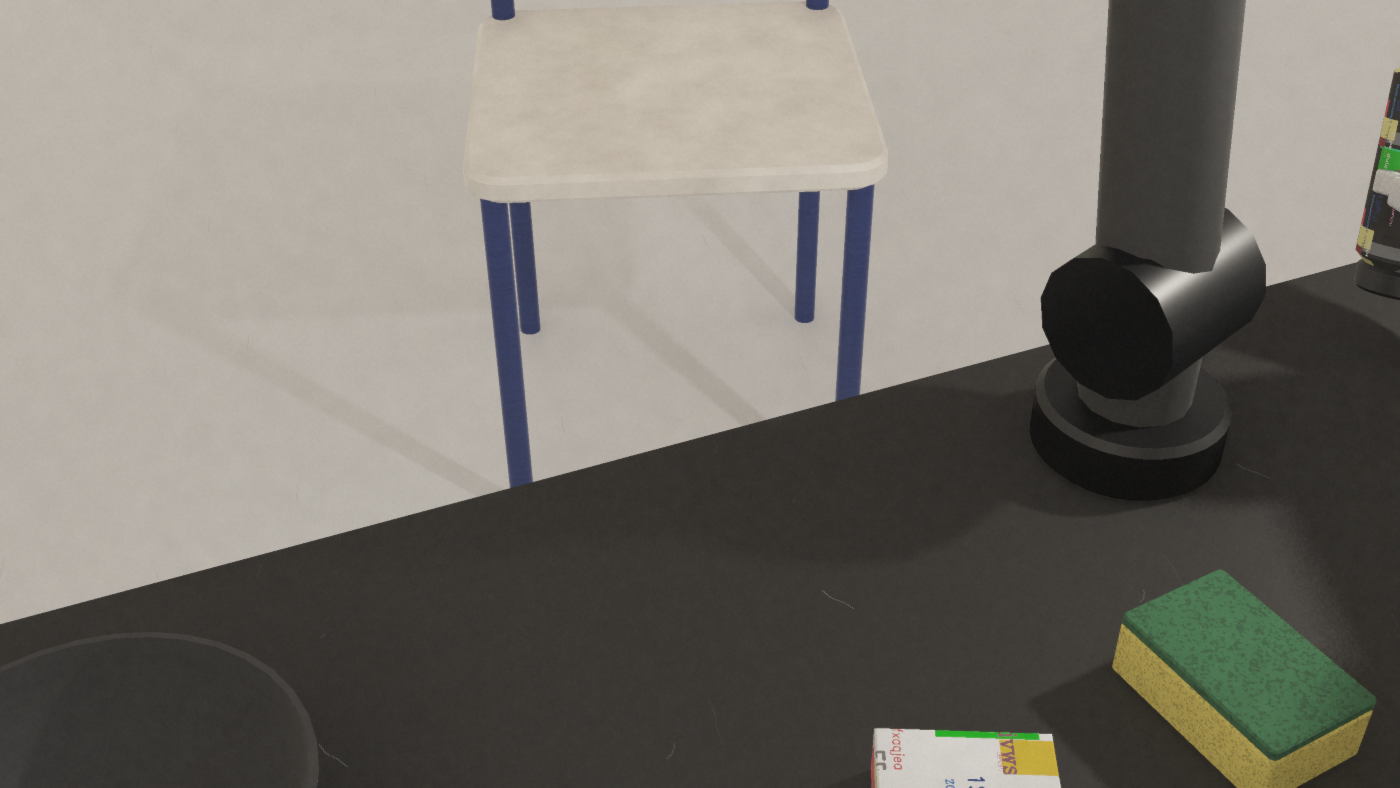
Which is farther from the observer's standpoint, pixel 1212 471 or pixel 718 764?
pixel 1212 471

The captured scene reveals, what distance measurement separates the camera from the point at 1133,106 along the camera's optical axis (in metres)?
0.73

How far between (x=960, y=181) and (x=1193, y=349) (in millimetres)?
1774

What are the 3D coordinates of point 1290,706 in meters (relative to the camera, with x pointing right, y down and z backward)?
(0.247, 0.131, -0.664)

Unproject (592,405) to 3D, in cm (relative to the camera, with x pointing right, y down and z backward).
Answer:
(-13.9, 1.5, -205.0)

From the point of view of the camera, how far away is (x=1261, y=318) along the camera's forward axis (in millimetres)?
954

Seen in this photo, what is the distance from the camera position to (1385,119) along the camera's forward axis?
882 millimetres

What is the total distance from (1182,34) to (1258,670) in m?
0.28

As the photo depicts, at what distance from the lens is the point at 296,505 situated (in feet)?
6.22

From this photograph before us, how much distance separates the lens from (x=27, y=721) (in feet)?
2.17

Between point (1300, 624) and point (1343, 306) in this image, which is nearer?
point (1300, 624)

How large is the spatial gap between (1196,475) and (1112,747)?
0.18m

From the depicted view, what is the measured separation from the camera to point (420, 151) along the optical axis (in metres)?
2.59

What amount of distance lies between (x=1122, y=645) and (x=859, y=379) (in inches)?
42.56

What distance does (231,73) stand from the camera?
2.83 m

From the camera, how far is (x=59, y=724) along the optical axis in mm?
667

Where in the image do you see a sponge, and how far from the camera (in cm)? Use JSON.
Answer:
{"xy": [1242, 684], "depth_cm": 67.4}
